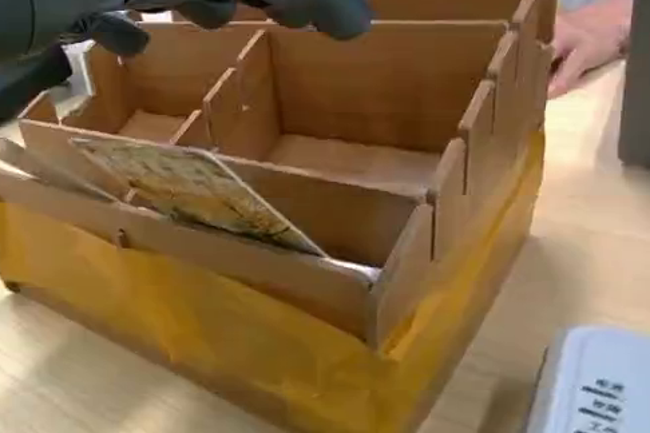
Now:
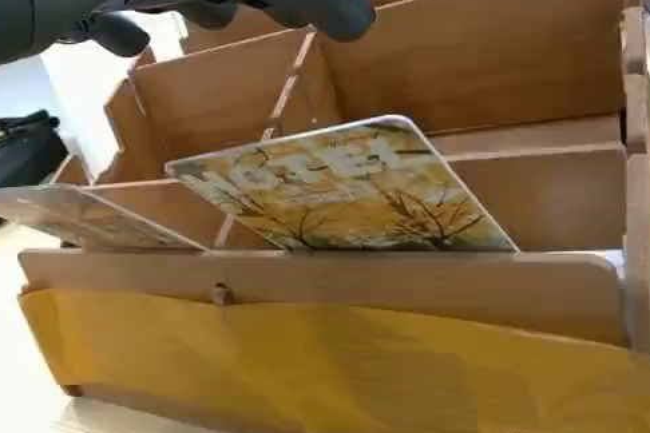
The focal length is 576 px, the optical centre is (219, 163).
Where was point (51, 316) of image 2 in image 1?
[1, 224]
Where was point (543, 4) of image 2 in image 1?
[443, 53]
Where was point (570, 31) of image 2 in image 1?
[459, 81]
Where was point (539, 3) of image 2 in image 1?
[440, 51]
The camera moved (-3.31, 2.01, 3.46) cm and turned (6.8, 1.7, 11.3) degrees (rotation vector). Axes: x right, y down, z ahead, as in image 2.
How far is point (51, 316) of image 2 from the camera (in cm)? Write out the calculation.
Same point in image 1: (1, 224)
Lens distortion: small
With the camera's turn undone = (1, 224) rotated by (-6.8, -1.7, -11.3) degrees = (-1, 340)
Disparity in x = -1 - 51 = -52 px
Pixels from centre = -1 - 219 = -220 px
Depth = (focal length × move right - pixels from centre × move ahead) / disparity = (576 × (-3.31) - (-220) × 3.46) / (-52) = (-1906.56 - (-761.2)) / (-52) = -1145.36 / (-52) = 22.0 cm
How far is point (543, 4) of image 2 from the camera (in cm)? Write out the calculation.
Same point in image 1: (443, 53)
Lens distortion: small
With the camera's turn undone = (443, 53) rotated by (-6.8, -1.7, -11.3) degrees = (401, 84)
Disparity in x = 401 - 543 = -142 px
Pixels from centre = 401 - 219 = 182 px
Depth = (focal length × move right - pixels from centre × move ahead) / disparity = (576 × (-3.31) - 182 × 3.46) / (-142) = (-1906.56 - 629.72) / (-142) = -2536.28 / (-142) = 17.9 cm
